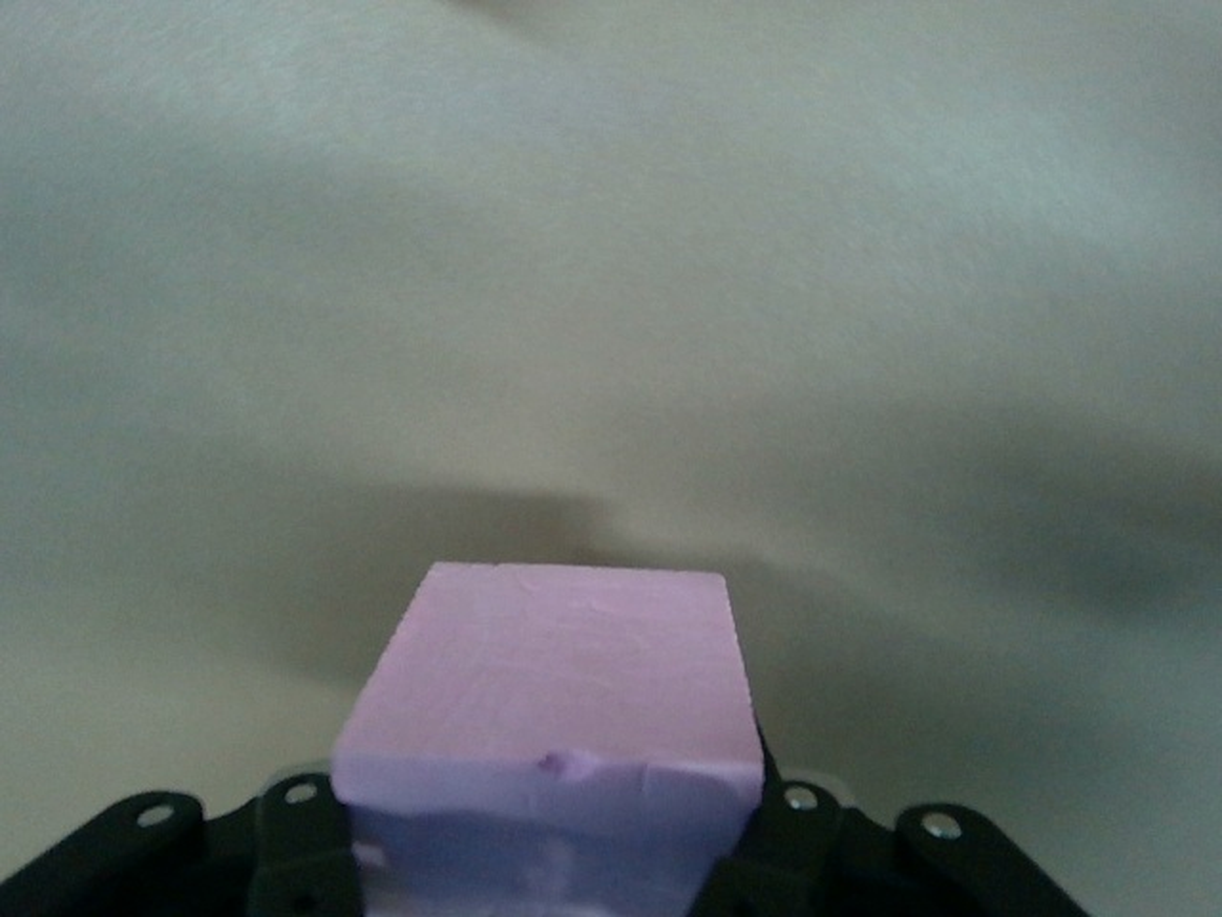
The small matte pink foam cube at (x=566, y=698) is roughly 6 cm across.
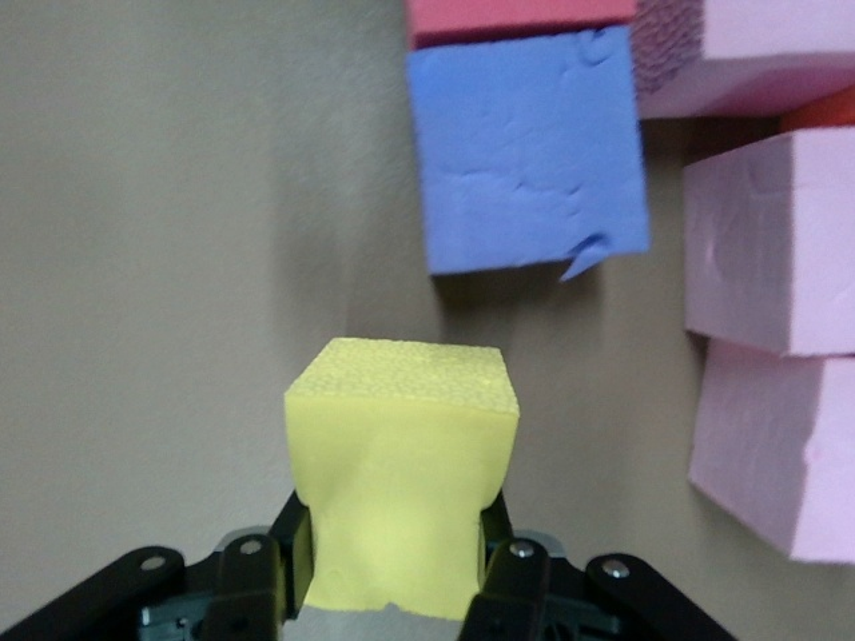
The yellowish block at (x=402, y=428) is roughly 5 cm across.
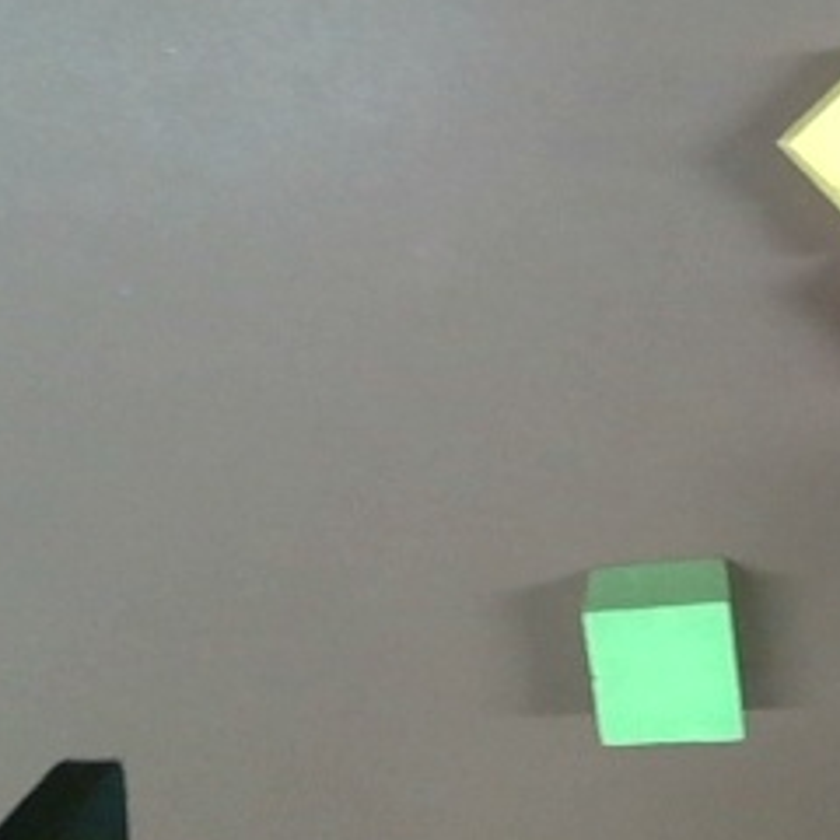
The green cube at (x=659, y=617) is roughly 6 cm across.
